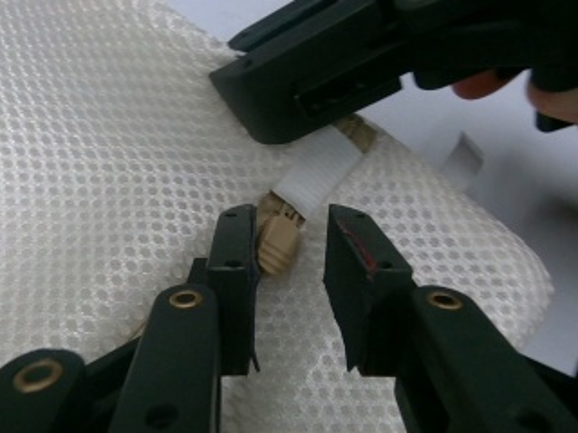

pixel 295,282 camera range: 102 millimetres.
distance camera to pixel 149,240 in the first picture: 95 millimetres.
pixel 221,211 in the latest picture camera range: 101 millimetres.
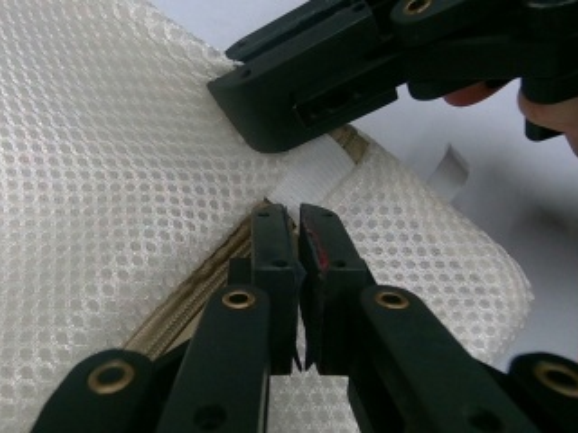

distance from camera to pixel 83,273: 109 millimetres.
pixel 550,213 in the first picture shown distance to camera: 166 millimetres.
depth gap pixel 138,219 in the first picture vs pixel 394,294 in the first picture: 26 millimetres.
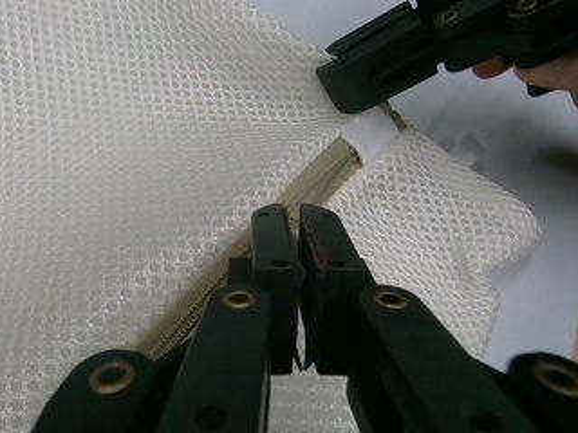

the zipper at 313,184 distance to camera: 143 millimetres.
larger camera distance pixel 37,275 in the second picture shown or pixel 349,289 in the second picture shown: Pixel 37,275 in the second picture shown.
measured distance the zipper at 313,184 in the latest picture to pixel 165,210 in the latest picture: 53 millimetres.
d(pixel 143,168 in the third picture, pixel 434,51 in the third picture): 115 millimetres.
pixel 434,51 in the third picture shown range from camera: 142 millimetres.
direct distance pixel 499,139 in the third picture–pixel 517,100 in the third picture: 42 millimetres.
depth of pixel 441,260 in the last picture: 150 millimetres.
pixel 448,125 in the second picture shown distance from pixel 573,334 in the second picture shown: 96 millimetres.
